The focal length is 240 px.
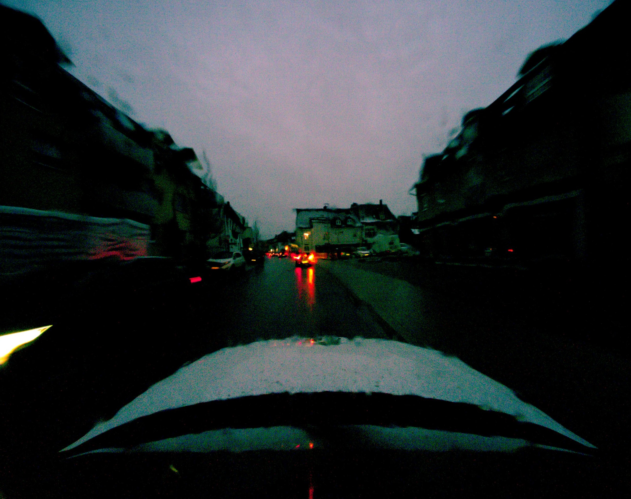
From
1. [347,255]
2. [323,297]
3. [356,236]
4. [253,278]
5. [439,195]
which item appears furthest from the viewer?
[356,236]

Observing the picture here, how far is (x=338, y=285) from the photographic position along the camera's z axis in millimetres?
10160

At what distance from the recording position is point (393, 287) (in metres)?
8.50

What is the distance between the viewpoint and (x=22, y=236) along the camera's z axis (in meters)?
4.53

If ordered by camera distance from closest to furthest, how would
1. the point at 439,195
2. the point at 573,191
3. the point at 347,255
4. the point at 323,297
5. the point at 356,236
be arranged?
the point at 323,297 → the point at 573,191 → the point at 439,195 → the point at 347,255 → the point at 356,236

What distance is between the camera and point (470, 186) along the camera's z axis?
50.1 ft

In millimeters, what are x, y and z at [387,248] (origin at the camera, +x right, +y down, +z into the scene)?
(9472, 43, 32864)

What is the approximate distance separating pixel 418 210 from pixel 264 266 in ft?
66.9

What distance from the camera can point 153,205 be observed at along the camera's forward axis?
15.7m

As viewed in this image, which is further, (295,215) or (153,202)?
(295,215)

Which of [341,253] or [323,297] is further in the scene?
[341,253]

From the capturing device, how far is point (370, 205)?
65548 millimetres

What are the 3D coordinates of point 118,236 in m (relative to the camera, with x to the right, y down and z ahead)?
(-5.69, -0.33, 6.68)

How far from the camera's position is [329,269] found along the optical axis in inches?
699

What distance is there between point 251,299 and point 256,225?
109ft

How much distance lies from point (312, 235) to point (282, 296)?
4778 centimetres

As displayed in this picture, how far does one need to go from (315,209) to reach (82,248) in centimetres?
5616

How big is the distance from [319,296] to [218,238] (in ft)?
83.8

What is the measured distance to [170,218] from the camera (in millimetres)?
17500

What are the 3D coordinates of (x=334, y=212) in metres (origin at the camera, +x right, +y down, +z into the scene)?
(3.74, -8.90, 60.30)

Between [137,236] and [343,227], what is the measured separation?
51.2 m

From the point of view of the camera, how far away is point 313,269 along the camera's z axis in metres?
23.5

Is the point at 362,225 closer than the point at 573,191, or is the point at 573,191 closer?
the point at 573,191
